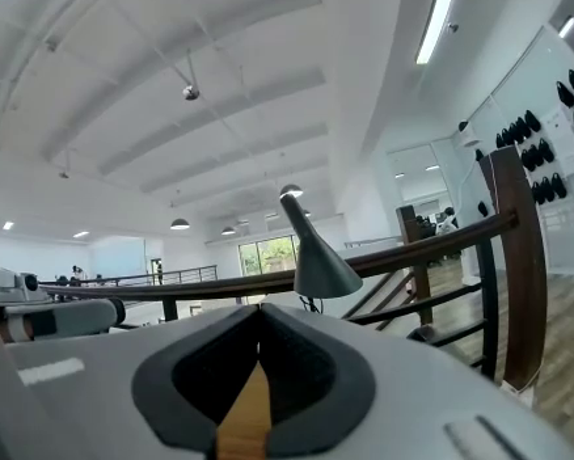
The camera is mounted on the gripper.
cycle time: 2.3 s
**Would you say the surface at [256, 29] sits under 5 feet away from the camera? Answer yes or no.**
No.

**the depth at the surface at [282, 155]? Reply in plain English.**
The camera is 17.0 feet from the surface at [282, 155].

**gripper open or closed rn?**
The black jaws are spread apart at the near end but their tips look to be touching or nearly so, so it looks closed at the tips.

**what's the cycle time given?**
2.3 s

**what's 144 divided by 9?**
144 divided by 9 is 16.

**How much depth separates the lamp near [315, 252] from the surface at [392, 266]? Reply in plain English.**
Looks like 0.8 feet.

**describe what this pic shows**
A wrist-camera view over a pale tabletop in a bright white indoor space, with a grey desk lamp, a dark curved railing and shoes hung on a wall to the right.

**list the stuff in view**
gripper, table, desk lamp, railing, ceiling lights, window, shoes

